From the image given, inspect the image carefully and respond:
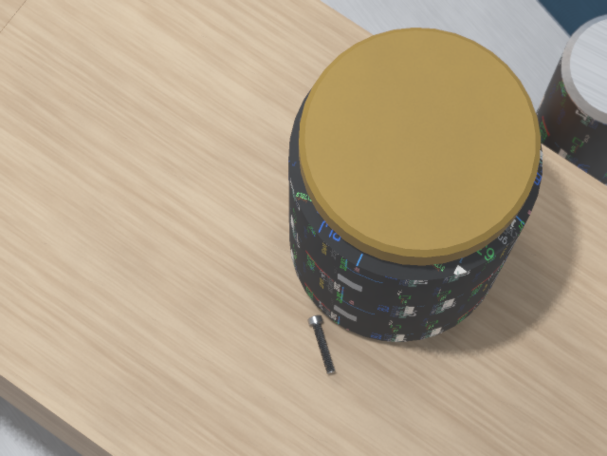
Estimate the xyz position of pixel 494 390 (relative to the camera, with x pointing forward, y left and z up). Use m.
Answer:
(0.626, -0.078, -0.066)

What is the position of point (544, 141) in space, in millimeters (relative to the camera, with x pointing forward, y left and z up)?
(917, -144, 52)

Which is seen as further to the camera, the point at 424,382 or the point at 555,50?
the point at 555,50

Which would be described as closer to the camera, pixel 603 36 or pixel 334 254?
pixel 334 254

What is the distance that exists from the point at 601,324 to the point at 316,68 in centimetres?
16.2

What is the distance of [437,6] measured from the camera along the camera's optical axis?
0.980 metres

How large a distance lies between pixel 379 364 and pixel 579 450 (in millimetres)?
88

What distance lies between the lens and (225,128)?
0.656 m

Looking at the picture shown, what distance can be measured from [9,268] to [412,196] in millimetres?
205

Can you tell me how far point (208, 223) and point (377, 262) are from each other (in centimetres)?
13.9

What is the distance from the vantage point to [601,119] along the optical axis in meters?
0.834

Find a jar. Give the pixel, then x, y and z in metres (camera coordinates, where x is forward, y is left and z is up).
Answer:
[410, 181], at (0.512, -0.036, 0.015)

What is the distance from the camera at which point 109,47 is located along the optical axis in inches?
26.19

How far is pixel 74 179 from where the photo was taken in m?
0.649

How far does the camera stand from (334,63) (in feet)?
1.718

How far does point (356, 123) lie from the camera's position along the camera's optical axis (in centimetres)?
51.7

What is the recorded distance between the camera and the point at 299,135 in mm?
518

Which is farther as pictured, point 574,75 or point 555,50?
point 555,50
